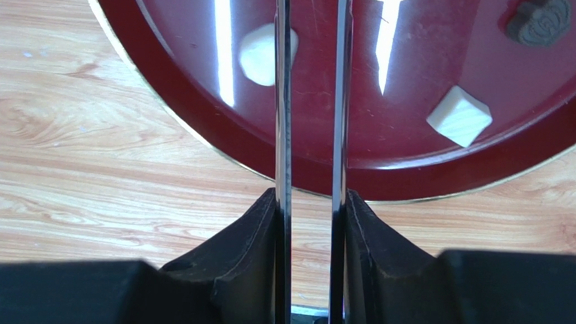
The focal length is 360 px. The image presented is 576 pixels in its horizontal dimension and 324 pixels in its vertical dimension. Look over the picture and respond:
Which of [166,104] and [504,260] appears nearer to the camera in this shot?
[504,260]

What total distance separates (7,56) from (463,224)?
1.073 feet

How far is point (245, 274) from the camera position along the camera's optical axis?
0.069 meters

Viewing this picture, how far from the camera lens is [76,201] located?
0.295 m

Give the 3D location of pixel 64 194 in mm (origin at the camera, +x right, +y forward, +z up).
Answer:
(-175, 292, -25)

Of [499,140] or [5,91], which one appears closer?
[499,140]

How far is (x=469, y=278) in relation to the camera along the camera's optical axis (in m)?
0.032

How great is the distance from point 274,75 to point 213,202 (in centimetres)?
12.2

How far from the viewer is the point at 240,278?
6.6cm

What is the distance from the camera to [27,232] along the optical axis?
0.322 metres

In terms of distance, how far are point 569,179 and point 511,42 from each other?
0.354ft

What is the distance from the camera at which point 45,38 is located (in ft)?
0.737

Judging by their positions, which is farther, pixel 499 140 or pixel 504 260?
pixel 499 140

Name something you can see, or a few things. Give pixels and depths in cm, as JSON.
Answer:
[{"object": "cream chocolate", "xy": [261, 55], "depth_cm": 19.1}]

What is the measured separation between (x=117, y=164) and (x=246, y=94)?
11.7 centimetres

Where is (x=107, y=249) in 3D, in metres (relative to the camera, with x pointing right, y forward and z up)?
(-0.156, 0.321, -0.076)

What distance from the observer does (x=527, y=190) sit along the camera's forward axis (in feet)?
0.769

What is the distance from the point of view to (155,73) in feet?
0.673
